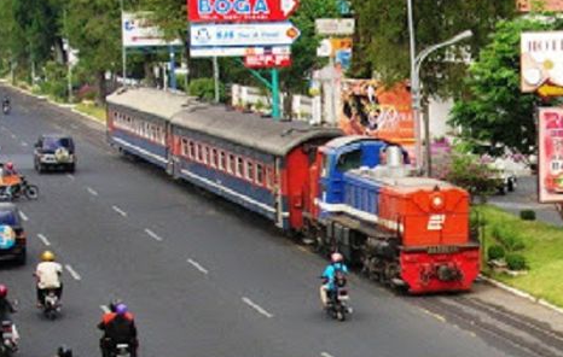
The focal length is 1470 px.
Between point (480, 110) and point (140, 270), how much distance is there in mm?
12963

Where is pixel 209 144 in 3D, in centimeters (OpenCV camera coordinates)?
(-270, -129, 5516)

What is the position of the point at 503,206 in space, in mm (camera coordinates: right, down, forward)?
(8248, 1054, 54359)

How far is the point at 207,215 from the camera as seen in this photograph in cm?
5213

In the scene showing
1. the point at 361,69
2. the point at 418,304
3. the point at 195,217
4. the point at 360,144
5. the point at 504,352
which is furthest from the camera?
the point at 361,69

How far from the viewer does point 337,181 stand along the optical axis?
4145cm

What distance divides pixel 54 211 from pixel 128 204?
299cm

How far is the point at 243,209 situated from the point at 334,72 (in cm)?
1389

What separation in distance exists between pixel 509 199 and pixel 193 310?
25223 mm

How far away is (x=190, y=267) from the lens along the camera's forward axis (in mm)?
40785

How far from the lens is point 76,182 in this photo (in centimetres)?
6370

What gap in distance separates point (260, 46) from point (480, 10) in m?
14.0

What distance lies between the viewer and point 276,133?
47.8m

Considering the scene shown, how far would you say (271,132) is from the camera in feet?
159

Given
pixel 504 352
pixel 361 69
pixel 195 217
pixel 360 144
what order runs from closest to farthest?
pixel 504 352
pixel 360 144
pixel 195 217
pixel 361 69

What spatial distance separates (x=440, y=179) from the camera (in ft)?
145

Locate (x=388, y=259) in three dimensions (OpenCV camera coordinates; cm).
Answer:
(269, 205, 3678)

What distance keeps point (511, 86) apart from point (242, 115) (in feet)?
40.2

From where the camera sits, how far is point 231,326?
107 feet

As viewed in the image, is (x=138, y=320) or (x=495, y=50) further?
(x=495, y=50)

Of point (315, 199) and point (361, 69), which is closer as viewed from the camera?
point (315, 199)

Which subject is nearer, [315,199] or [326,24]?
[315,199]

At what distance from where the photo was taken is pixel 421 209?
35.7 m
